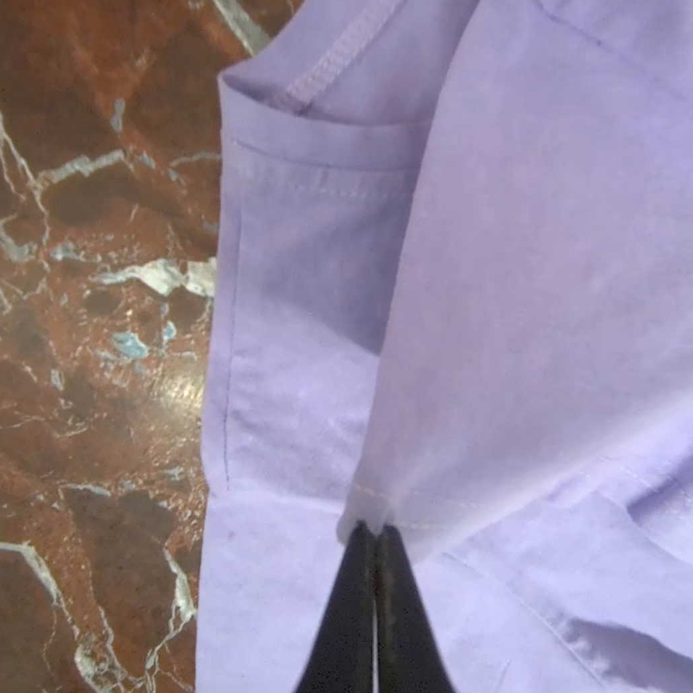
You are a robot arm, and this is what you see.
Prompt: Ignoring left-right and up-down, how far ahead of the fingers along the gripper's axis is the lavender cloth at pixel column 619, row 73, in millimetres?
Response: 75

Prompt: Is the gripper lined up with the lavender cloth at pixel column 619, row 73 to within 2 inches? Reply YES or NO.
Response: NO

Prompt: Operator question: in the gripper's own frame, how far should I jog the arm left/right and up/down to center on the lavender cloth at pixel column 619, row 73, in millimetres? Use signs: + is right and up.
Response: [70, 84]

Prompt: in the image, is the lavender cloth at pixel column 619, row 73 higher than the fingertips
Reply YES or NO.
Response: YES

